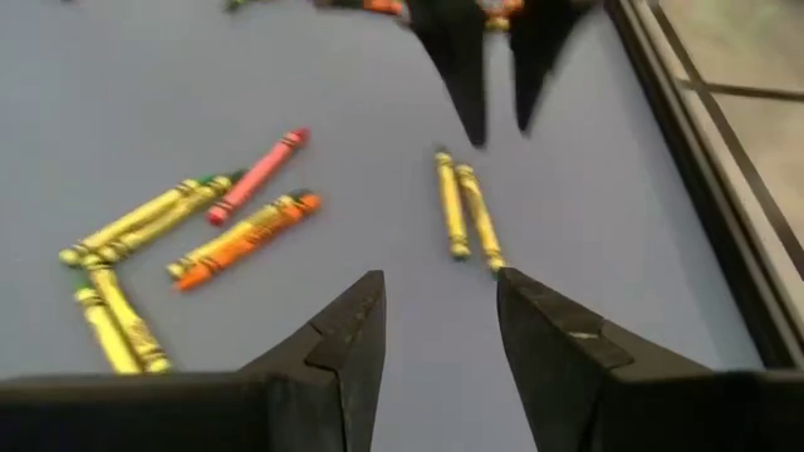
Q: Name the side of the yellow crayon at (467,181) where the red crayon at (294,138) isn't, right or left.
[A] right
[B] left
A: A
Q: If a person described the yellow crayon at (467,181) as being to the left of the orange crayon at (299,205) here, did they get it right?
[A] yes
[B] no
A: B
